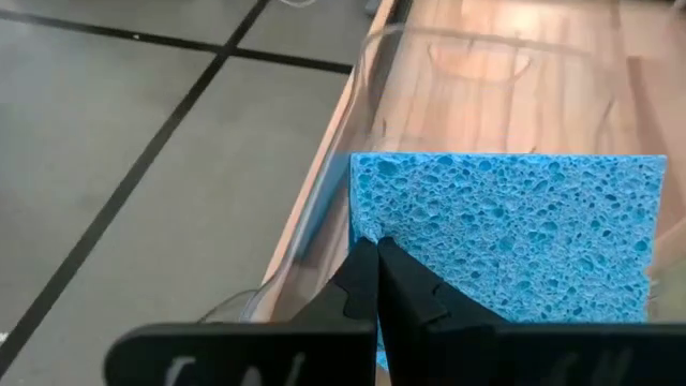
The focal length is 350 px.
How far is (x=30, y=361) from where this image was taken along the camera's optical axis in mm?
1065

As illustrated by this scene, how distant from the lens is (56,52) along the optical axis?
1.874 metres

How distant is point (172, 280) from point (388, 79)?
1098mm

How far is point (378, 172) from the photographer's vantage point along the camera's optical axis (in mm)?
110

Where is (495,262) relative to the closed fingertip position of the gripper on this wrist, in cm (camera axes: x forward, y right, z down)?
(0.5, 3.9, 0.3)

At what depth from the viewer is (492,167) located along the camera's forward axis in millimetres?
111

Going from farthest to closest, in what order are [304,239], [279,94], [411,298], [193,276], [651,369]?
[279,94]
[193,276]
[304,239]
[411,298]
[651,369]

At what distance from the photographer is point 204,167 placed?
1411mm

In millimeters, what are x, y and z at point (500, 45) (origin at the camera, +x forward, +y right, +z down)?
(401, 179, -176)

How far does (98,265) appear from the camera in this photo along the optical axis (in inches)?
47.95

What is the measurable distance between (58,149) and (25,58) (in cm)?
78.2

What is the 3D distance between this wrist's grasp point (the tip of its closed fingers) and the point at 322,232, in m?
0.176

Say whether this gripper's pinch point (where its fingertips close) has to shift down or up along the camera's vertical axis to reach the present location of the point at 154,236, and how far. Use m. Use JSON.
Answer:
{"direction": "down", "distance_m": 0.127}

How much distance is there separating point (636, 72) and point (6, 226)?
1897 mm

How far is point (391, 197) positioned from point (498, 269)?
4.4 cm

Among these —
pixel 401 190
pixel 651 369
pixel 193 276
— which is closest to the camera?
pixel 651 369

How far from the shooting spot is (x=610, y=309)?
0.116 metres

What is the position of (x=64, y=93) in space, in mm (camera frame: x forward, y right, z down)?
(1700, -1392, -509)

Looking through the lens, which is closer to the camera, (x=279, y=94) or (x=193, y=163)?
(x=193, y=163)

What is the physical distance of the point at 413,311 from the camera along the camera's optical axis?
65 millimetres

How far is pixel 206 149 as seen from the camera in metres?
1.457

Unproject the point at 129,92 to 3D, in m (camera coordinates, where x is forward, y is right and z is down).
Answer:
(1.678, -1.058, -0.506)

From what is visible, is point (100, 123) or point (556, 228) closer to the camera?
point (556, 228)

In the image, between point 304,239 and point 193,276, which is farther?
point 193,276

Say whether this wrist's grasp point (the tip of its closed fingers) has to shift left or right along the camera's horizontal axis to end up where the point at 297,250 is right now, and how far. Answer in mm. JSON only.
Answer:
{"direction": "left", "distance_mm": 47}

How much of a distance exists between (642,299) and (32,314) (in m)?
1.580

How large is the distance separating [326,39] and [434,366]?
1.937 meters
